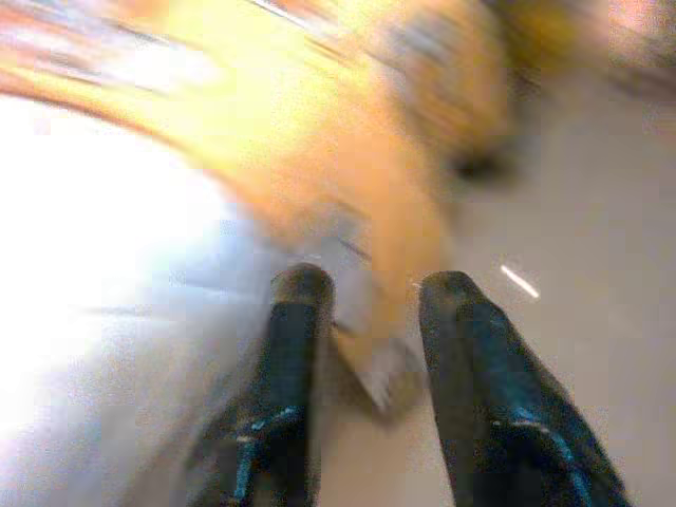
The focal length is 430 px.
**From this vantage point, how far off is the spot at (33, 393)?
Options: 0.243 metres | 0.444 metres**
0.243 metres

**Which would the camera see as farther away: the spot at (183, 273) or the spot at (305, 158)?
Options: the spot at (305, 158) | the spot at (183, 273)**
the spot at (305, 158)

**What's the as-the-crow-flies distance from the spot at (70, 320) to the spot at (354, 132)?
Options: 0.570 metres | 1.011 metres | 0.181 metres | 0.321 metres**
0.321 metres

